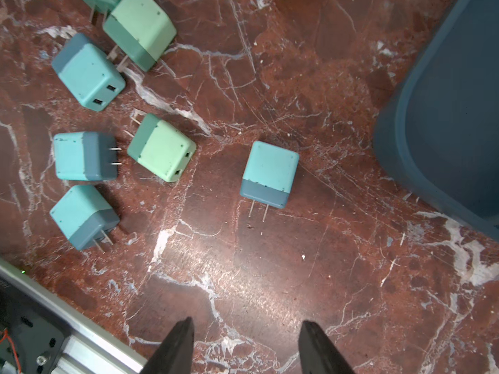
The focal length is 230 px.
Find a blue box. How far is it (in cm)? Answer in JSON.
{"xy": [88, 74], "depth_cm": 20.2}
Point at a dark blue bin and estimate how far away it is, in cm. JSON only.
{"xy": [478, 133], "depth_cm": 19.2}
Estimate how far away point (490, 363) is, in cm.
21.1
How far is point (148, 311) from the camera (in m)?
0.244
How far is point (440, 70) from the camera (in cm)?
19.0
